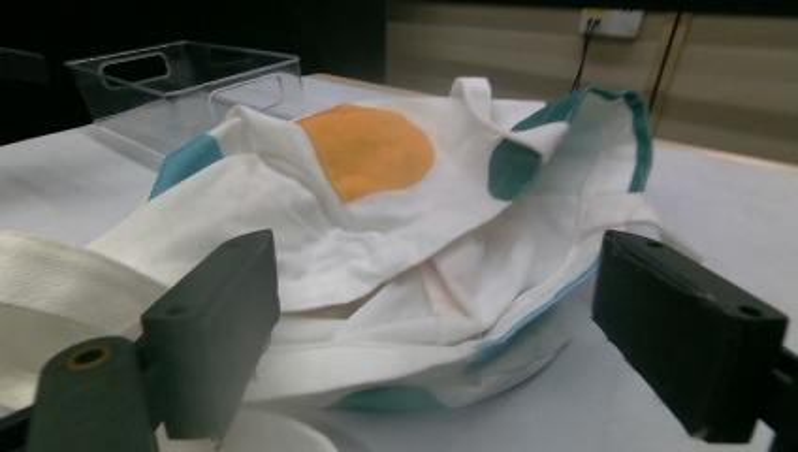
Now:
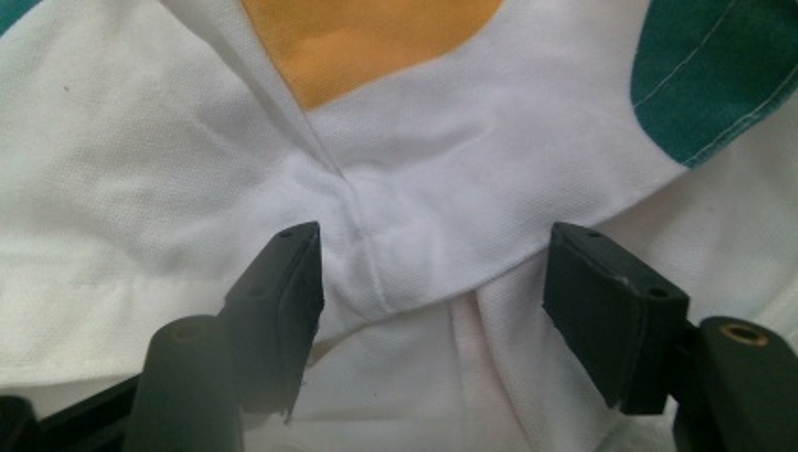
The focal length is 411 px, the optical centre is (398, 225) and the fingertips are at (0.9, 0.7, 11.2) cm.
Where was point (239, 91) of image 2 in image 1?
[310, 197]
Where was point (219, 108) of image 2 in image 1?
[300, 203]
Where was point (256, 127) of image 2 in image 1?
[316, 215]
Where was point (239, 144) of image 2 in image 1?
[307, 222]
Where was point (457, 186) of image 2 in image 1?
[419, 225]
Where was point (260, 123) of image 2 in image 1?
[318, 213]
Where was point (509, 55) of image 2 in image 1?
[435, 189]
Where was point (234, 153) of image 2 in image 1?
[304, 226]
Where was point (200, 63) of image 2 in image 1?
[292, 185]
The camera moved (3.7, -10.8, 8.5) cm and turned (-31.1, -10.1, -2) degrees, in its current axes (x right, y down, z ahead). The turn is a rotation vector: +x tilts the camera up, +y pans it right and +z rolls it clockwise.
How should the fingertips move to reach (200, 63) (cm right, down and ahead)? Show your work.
In image 1: (292, 185)
Lens distortion: small
Without the rotation = (292, 185) rotated by (31.1, 10.1, 2) degrees = (359, -79)
Shift in x = 359 - 200 = 159 px
Pixels from centre = 359 - 398 = -39 px
Depth = (focal length * move right - pixels from centre * move ahead) / shift = (411 * 3.7 - (-39) * 8.5) / 159 = (1520.7 - (-331.5)) / 159 = 1852.2 / 159 = 11.6 cm
Right of the camera = (x - centre x) * depth / focal length = (200 - 398) * 11.6 / 411 = -5.6 cm
Down from the camera = (y - centre y) * depth / focal length = (63 - 225) * 11.6 / 411 = -4.6 cm
Offset = (right, down, depth) - fingertips = (-5.6, -4.6, 11.6) - (0.9, 0.7, 11.2) = (-6.5, -5.3, 0.4) cm
Is that point where the fingertips would close? no
